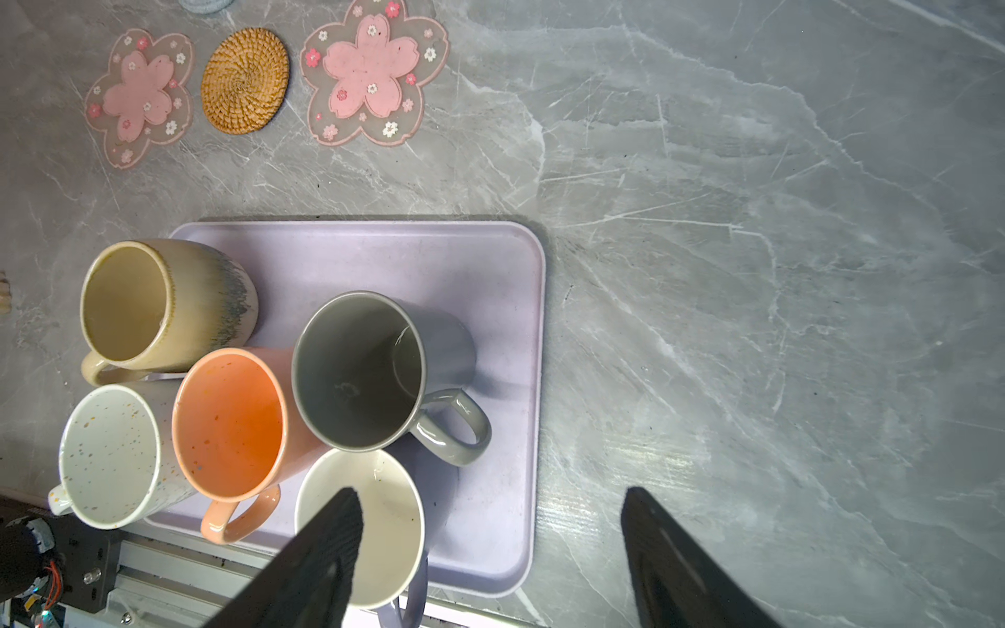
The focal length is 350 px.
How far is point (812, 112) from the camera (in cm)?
26.3
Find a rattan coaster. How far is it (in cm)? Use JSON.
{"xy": [246, 77], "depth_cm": 36.4}
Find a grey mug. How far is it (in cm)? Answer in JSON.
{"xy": [385, 356], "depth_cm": 29.2}
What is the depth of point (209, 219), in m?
0.364
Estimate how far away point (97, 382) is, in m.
0.282
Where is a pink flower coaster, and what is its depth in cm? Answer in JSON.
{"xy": [371, 57], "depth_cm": 34.0}
